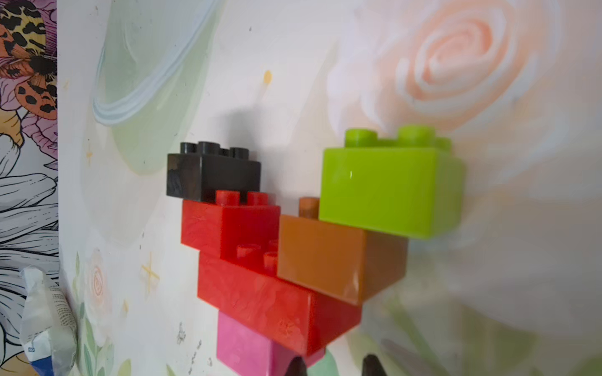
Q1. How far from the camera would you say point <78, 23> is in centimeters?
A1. 37.1 centimeters

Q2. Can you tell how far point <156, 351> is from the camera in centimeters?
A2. 23.3 centimeters

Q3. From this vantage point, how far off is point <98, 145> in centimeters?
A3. 32.7 centimeters

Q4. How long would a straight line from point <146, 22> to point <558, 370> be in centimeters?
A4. 30.7 centimeters

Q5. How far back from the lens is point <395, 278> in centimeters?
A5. 8.9 centimeters

